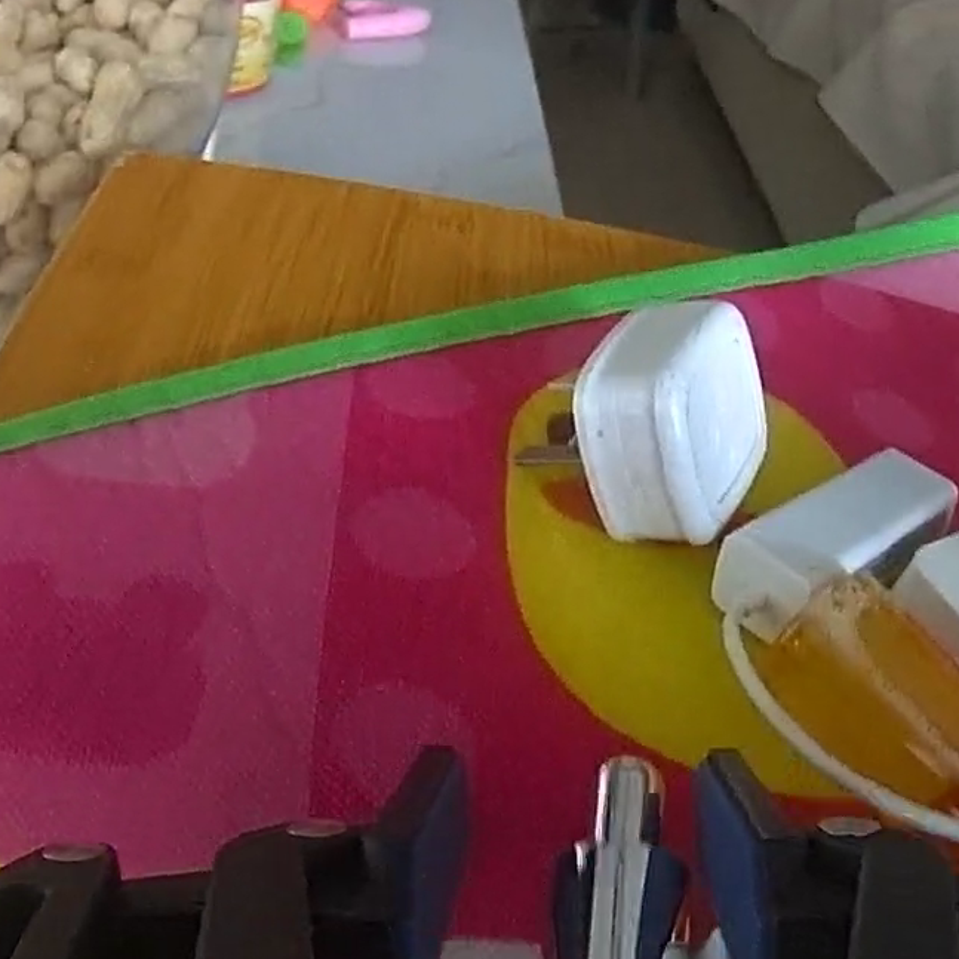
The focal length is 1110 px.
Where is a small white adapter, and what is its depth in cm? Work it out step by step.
Location: (664, 402)
Opposite edges: (659, 306), (680, 540)
Size in the image = sqrt((680 - 659)**2 + (540 - 306)**2) = 235 px
True size ~ 4.6 cm
Depth = focal length * true size / size in the image = 1110 * 4.6 / 235 = 21.7 cm
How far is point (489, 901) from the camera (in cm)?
15.5
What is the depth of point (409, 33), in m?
0.709
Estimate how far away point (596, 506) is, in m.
0.212
